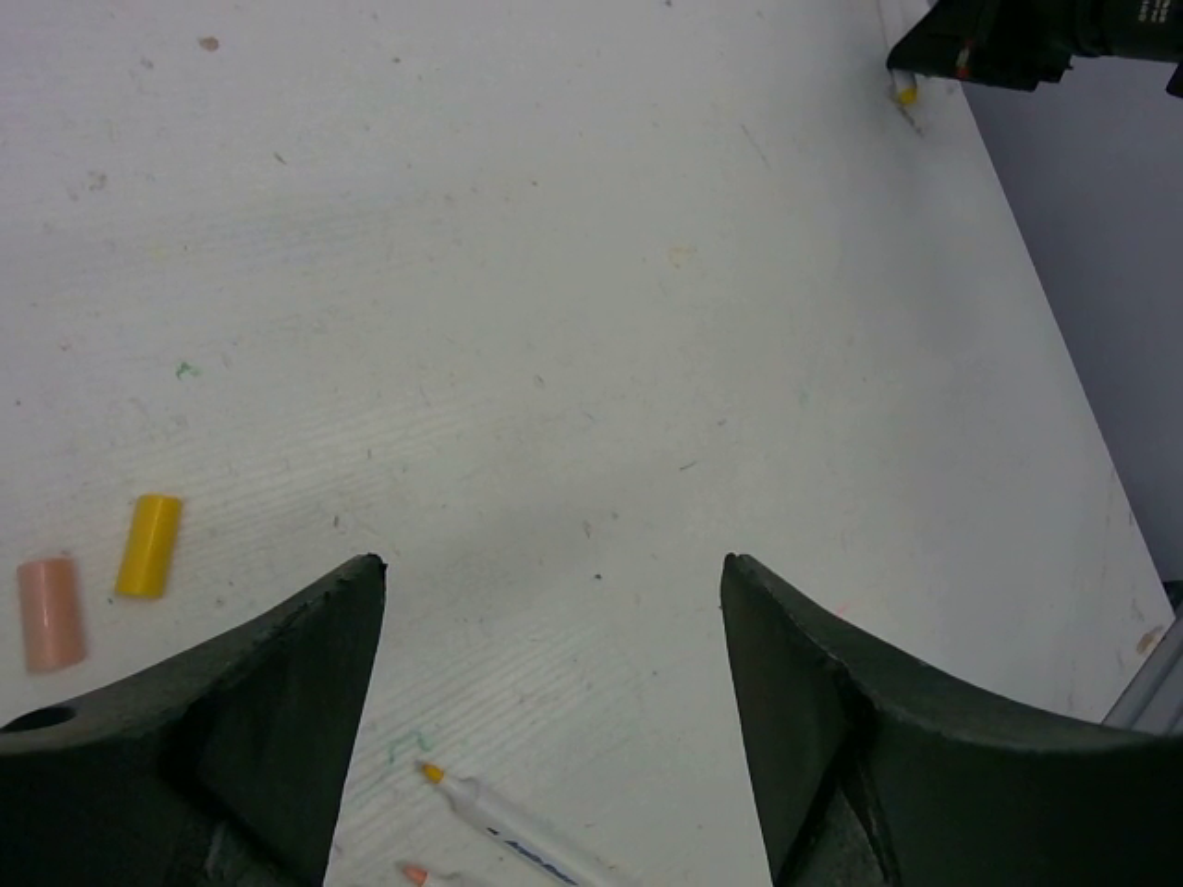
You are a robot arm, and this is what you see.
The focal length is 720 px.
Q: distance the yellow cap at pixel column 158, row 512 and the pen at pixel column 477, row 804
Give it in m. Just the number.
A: 0.146
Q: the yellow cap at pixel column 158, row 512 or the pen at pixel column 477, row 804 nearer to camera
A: yellow cap
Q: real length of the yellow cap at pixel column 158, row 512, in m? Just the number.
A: 0.030
